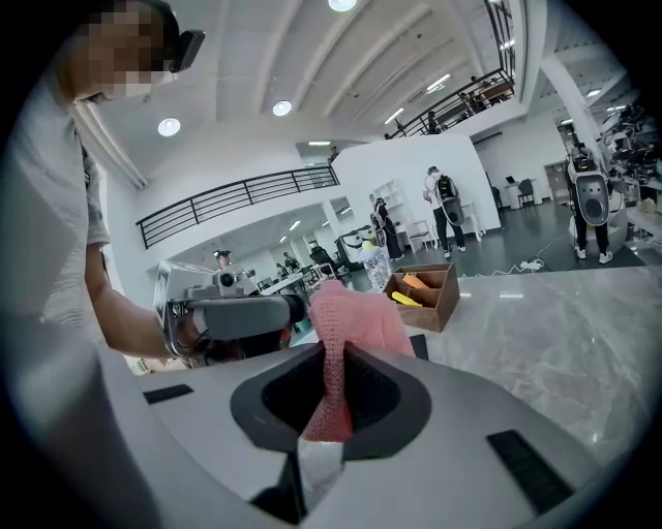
Operator: The cloth at pixel (357,315) closer than 0.2 metres to the lens?
Robot: Yes.
Operator: Depth to the point at (325,193), please. [m] Digits only.
Robot: 4.69
Operator: What's the depth to the point at (244,306), in m? Digits only.
Robot: 0.10
Operator: Where along the depth axis is the box at pixel (424,293), counting from the camera, in m? Digits only.
Robot: 0.39
Operator: Compared with the point at (248,225), is the point at (313,197) farther from the camera?
Robot: Yes.
Operator: If you stretched a string from the point at (316,185) straight to the box at pixel (424,293), how long would it be, in m? Digits only.
Robot: 5.10
